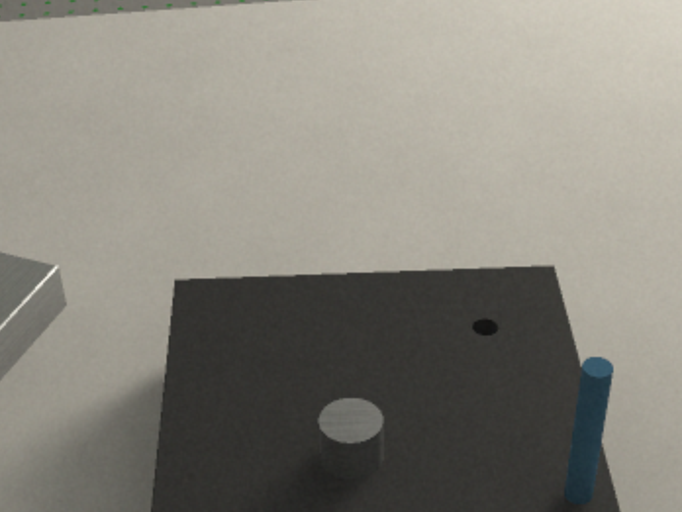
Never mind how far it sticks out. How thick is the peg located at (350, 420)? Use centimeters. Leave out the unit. 1.5
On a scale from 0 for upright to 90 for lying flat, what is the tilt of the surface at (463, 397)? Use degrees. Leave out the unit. 90
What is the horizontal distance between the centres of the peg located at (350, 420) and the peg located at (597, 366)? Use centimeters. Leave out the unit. 5.4
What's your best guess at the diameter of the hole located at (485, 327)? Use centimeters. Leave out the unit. 0.7
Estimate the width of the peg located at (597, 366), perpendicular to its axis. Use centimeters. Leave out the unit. 0.7
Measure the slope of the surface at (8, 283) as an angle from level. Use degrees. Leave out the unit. 0
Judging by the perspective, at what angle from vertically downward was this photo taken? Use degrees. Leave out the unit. 53
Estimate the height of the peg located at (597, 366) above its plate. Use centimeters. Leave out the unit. 3.9
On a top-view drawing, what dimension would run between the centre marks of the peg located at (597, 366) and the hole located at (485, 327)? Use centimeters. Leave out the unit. 6.3
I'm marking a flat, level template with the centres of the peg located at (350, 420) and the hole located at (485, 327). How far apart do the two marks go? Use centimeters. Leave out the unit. 6.0
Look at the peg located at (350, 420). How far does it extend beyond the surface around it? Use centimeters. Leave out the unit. 1.2
